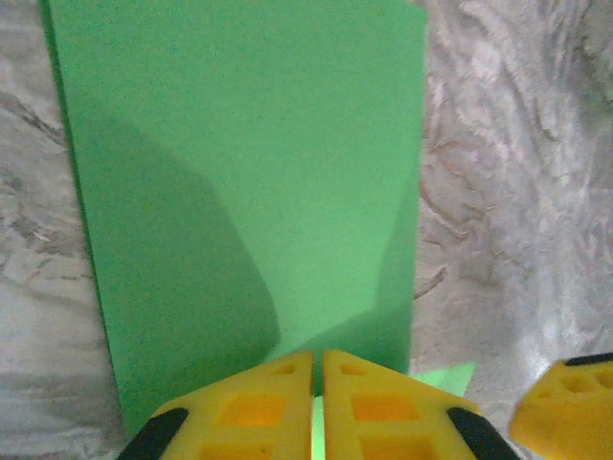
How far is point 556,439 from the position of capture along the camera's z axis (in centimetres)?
14.4

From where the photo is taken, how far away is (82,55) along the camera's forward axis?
0.064 metres

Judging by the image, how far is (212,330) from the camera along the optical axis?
86 mm

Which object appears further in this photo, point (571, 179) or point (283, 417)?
point (571, 179)

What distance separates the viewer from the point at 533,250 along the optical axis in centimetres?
21.9

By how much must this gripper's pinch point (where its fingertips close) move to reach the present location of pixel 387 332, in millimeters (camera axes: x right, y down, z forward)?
(25, 0, 38)

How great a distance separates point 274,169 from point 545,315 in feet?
0.804

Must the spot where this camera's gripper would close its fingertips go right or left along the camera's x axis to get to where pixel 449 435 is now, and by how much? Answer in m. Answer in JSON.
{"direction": "right", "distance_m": 0.020}

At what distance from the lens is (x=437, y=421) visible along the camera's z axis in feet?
0.196

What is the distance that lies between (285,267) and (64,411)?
5.5 cm

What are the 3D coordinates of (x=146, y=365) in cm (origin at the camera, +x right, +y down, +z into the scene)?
(-3.5, 2.8, 7.9)

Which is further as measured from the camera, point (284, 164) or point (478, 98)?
point (478, 98)

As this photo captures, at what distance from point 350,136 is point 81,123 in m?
0.065

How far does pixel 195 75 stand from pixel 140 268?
41 millimetres

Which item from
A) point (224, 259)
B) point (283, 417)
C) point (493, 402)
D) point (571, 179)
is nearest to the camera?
point (283, 417)

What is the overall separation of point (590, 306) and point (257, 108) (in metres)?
0.374

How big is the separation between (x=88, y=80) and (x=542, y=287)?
26.4cm

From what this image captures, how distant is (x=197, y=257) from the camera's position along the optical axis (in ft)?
0.268

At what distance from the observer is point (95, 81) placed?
0.214ft

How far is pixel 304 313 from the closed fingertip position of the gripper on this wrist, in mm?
16

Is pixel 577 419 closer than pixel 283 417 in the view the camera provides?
No

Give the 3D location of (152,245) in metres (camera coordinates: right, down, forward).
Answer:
(-0.032, 0.003, 0.075)

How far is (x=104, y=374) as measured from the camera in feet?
0.246

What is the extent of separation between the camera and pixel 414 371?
153mm

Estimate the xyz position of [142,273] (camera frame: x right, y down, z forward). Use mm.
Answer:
(-34, 9, 75)

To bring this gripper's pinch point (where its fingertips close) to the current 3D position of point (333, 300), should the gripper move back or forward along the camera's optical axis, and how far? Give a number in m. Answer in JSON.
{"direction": "forward", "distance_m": 0.018}

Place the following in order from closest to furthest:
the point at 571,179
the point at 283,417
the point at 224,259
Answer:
the point at 283,417, the point at 224,259, the point at 571,179
